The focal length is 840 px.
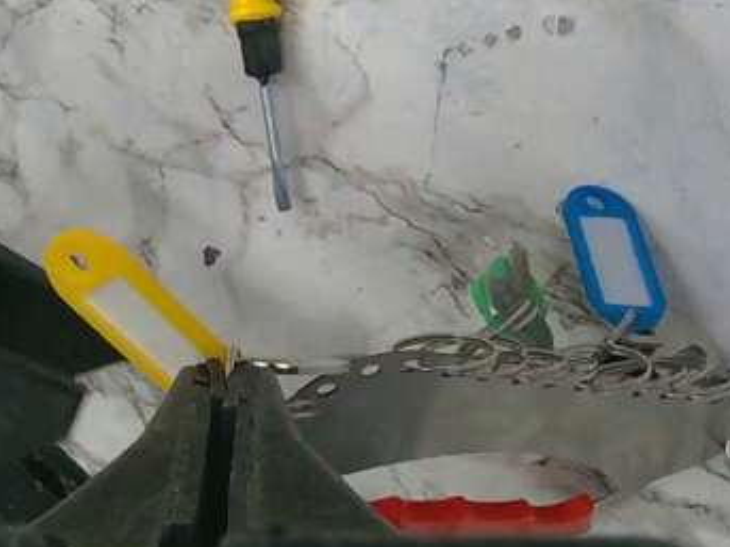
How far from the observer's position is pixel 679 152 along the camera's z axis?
0.25m

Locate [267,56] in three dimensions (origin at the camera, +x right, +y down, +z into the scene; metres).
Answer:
(-0.034, -0.075, 0.288)

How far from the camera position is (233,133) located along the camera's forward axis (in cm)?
31.7

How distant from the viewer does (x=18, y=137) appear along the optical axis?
1.222 ft

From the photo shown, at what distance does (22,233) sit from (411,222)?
0.20 metres

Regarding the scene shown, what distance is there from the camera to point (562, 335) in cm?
27.3

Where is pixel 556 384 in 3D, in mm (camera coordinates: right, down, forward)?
(46, 27, 207)

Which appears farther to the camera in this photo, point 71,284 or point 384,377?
point 384,377

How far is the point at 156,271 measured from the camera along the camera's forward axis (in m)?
0.35

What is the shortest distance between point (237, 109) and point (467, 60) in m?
0.09

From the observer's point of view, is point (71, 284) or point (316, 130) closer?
point (71, 284)

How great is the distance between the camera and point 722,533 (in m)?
0.26

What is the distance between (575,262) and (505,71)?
6.3 centimetres

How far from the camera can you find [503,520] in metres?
0.25

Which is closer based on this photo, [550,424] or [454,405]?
[454,405]

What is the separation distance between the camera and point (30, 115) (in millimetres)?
366

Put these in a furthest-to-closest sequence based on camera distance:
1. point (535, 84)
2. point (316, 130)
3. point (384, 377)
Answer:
point (316, 130), point (535, 84), point (384, 377)

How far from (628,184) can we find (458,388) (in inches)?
3.96

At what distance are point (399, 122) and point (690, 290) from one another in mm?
105

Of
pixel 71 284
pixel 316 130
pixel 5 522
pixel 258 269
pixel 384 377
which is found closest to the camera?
pixel 71 284

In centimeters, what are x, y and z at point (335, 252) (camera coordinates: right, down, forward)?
(-1.1, -0.8, 30.6)

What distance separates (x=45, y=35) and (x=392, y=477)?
0.24 m

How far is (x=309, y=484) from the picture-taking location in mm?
89
